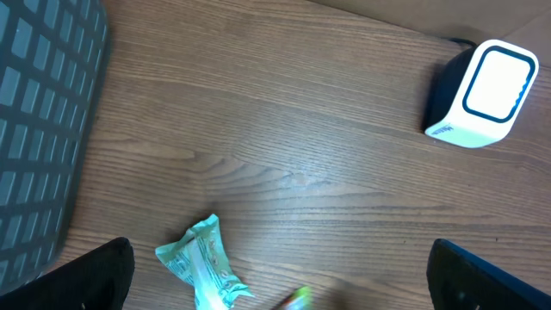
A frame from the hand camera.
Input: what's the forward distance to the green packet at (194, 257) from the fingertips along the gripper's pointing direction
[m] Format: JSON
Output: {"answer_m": 0.160}
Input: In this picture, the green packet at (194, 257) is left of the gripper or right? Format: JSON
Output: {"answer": "left"}
